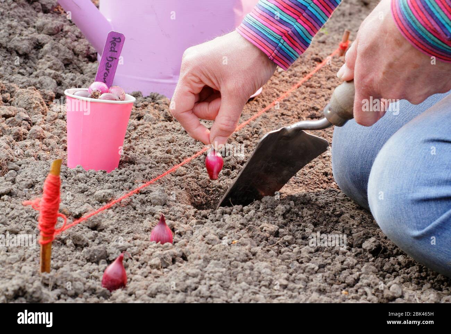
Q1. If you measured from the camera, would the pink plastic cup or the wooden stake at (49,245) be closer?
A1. wooden stake

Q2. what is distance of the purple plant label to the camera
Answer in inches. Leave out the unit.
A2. 34.7

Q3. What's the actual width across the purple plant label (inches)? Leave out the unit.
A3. 0.8

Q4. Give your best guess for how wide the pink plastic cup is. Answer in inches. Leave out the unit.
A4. 3.3

